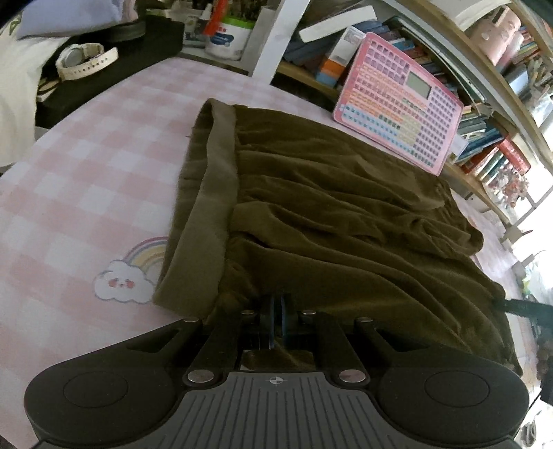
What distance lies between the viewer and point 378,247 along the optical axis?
23.1 centimetres

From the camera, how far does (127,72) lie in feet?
0.904

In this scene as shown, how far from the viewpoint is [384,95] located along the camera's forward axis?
425mm

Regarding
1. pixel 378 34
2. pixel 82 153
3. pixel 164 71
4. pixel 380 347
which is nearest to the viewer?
pixel 380 347

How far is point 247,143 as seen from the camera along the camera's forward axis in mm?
263

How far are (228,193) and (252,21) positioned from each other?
48.3cm

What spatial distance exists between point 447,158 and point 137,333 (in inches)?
28.65

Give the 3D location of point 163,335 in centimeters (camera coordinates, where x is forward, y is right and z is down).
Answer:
(7.9, -3.9, 3.3)

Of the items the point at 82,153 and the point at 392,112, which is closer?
the point at 82,153

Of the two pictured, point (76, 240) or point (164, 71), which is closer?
point (76, 240)

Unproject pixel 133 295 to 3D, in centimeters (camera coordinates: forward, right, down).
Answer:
(14.1, -9.0, 3.5)

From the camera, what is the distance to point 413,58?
1.374 ft

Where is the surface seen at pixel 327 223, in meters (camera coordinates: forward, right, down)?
(0.221, 0.043, -0.013)

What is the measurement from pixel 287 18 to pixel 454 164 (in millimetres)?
578

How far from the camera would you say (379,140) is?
467mm

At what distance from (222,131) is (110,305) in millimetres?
192

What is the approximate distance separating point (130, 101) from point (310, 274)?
295mm

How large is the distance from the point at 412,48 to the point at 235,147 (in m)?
0.502

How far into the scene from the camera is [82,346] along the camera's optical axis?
4.26 inches

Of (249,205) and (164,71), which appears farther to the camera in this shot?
(164,71)

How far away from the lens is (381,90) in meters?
0.420

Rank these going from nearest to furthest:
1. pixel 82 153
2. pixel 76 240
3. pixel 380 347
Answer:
pixel 380 347, pixel 76 240, pixel 82 153

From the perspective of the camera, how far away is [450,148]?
53.2cm
